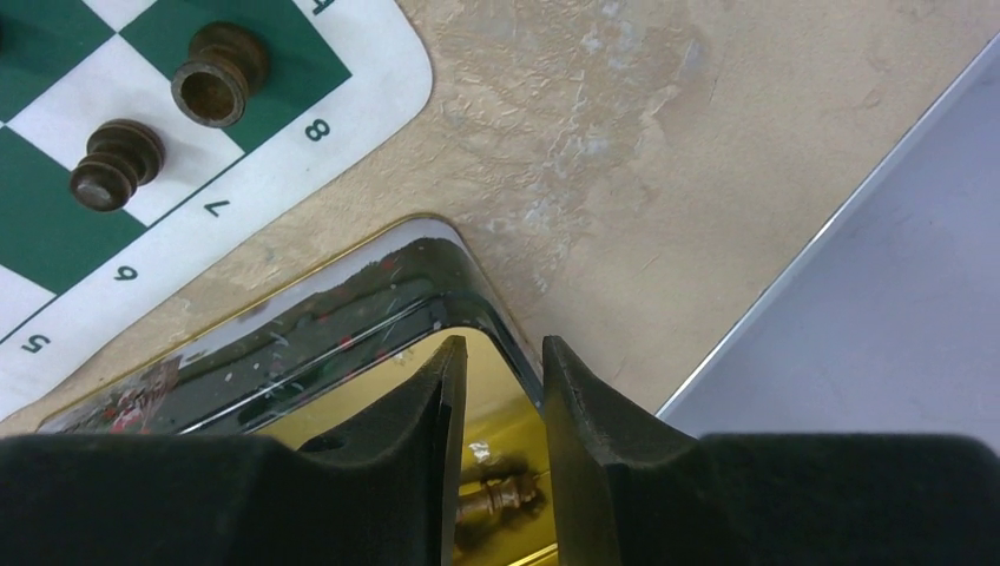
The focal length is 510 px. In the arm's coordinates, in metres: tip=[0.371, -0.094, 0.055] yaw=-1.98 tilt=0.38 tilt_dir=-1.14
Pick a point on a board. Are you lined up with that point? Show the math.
Board: pixel (94, 265)
Where the gripper would land: (473, 264)
Gap right in the image ≈ -0.113 m
Gap up in the image ≈ 0.020 m
Image right, in the arm's axes = (cos(yaw), sin(yaw)) = (cos(-1.98), sin(-1.98)) = (-0.398, -0.917)
Image up, in the arm's axes = (-sin(yaw), cos(yaw)) = (0.917, -0.398)
Move = gap right * image right + gap up * image up = -0.113 * (-0.398, -0.917) + 0.020 * (0.917, -0.398) = (0.063, 0.096) m
Goal = tip + move = (0.371, -0.094) + (0.063, 0.096) = (0.434, 0.002) m
Length of the move = sqrt(0.063^2 + 0.096^2) = 0.115 m
Lined up (within 0.02 m)? 0.115 >= 0.02, so no
